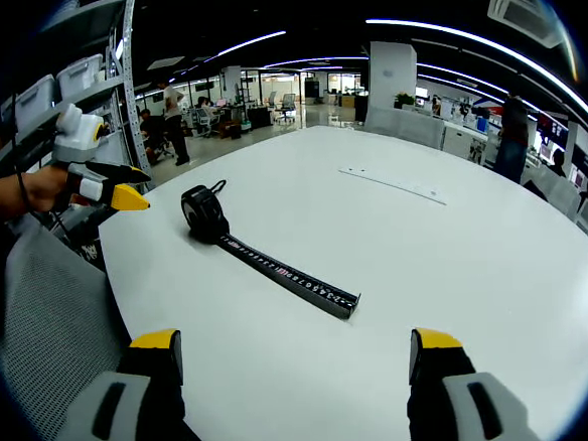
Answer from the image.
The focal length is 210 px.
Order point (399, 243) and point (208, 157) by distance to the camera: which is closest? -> Point (399, 243)
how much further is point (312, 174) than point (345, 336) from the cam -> About 34.7 cm
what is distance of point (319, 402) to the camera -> About 14.0 cm
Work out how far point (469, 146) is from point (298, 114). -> About 421.1 cm
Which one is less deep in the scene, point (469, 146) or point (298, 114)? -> Point (469, 146)
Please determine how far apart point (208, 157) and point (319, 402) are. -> About 363.4 cm
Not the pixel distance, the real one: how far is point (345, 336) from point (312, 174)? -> About 42.3 cm
